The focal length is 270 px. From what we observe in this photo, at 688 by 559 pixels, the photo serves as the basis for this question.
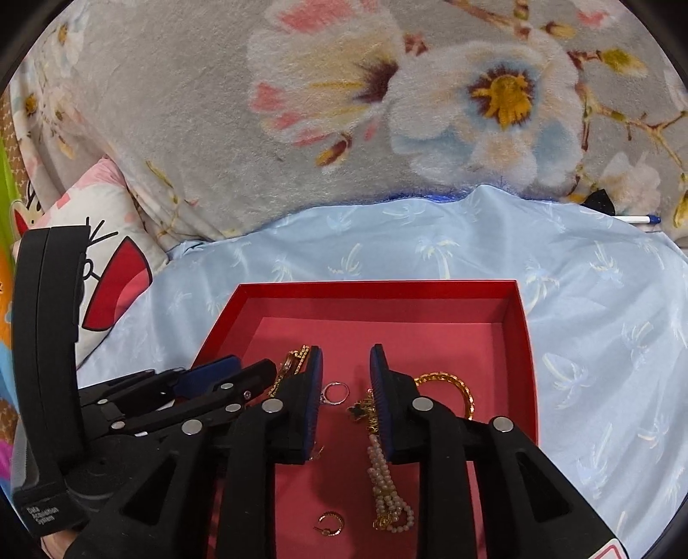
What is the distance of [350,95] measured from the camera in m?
0.213

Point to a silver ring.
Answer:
(336,393)

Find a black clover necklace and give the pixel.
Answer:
(361,408)

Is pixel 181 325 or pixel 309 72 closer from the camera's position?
pixel 309 72

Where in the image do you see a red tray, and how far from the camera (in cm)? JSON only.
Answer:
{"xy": [377, 285], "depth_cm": 19.9}

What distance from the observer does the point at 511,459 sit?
0.051 m

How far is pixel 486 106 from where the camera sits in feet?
0.606

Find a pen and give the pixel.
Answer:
(640, 219)

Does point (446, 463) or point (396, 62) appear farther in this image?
point (396, 62)

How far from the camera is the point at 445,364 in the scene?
0.604 feet

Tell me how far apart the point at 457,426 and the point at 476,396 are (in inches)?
4.54

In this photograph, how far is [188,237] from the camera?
455 mm

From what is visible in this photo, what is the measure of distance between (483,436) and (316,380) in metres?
0.065

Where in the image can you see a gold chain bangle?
(452, 387)

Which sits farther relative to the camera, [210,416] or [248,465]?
[210,416]

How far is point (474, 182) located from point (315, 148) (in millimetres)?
188

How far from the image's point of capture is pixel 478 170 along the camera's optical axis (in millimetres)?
252

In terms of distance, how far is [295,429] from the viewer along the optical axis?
7.2 centimetres

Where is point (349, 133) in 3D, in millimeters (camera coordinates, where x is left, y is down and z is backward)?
(-4, -167, -253)

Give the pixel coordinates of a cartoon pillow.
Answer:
(107, 258)

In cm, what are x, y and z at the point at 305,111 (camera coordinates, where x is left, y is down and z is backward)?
(4.2, -18.7, -23.4)

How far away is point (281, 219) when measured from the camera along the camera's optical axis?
1.223ft

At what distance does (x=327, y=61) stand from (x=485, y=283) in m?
0.239
